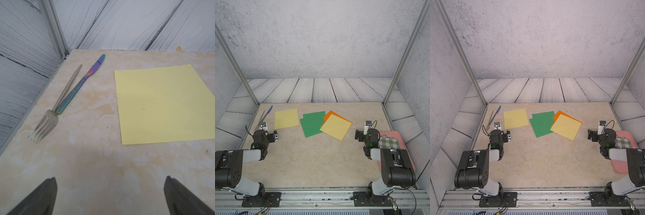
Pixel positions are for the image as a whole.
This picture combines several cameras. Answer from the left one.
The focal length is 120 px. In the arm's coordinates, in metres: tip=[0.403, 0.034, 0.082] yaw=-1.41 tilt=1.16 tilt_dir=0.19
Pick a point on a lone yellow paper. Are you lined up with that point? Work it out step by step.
Lone yellow paper: at (171, 104)
Spot straight below the gripper: (108, 193)
Offset right in the image ≈ 0.117 m
Offset up in the image ≈ 0.131 m
Image right, in the arm's axes = (cos(yaw), sin(yaw)) = (cos(-1.41), sin(-1.41)) = (0.160, -0.987)
Image up, in the arm's axes = (-sin(yaw), cos(yaw)) = (0.987, 0.160)
Move = offset right × image right + offset up × image up = 0.117 × (0.160, -0.987) + 0.131 × (0.987, 0.160) = (0.148, -0.095) m
New position = tip + move = (0.403, 0.034) + (0.148, -0.095) = (0.551, -0.061) m
Length of the move = √(0.148² + (-0.095)²) = 0.176 m
Lined up (within 0.02 m)? 0.176 ≥ 0.02, so no
